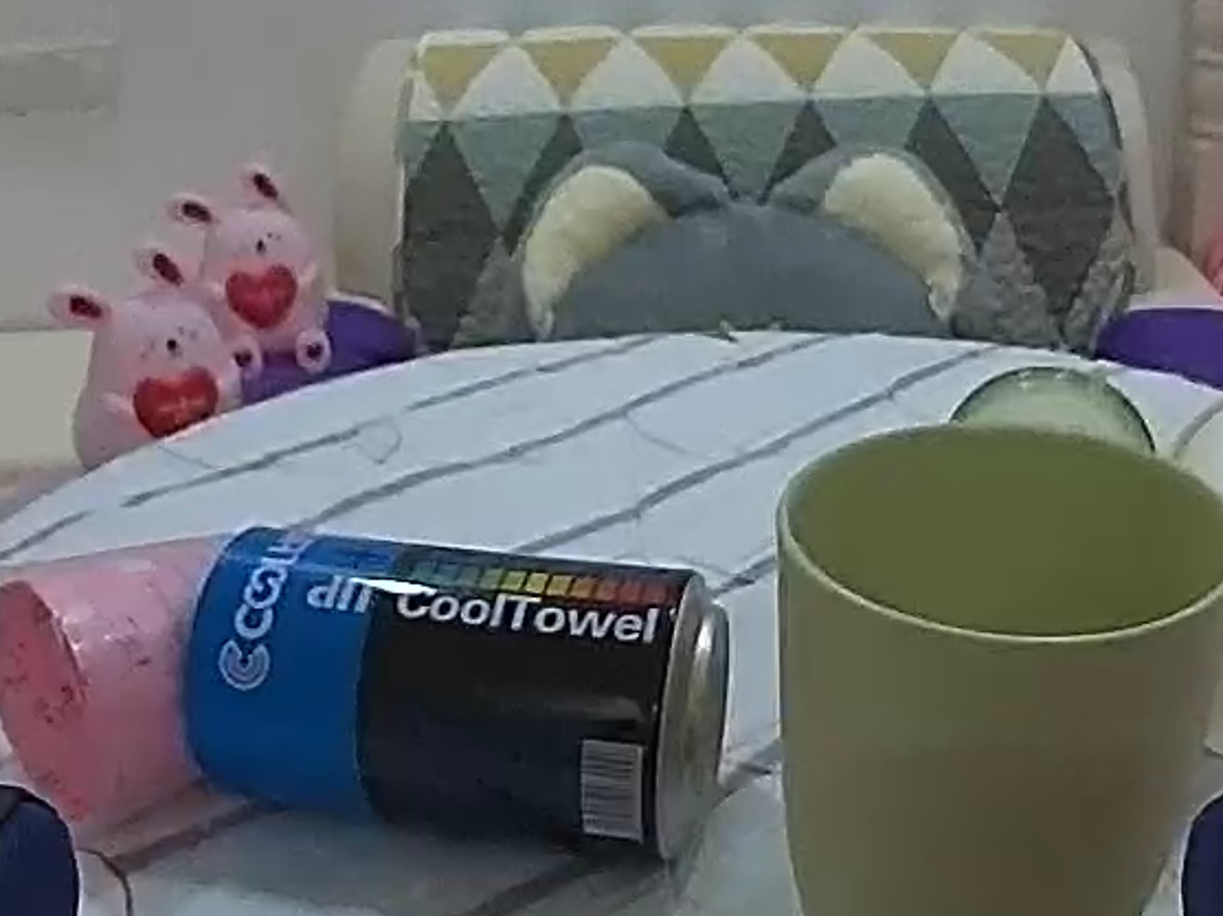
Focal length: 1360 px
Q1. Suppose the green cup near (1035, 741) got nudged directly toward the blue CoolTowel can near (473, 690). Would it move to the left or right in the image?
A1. Left.

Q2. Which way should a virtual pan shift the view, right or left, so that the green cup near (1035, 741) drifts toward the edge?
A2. Left.

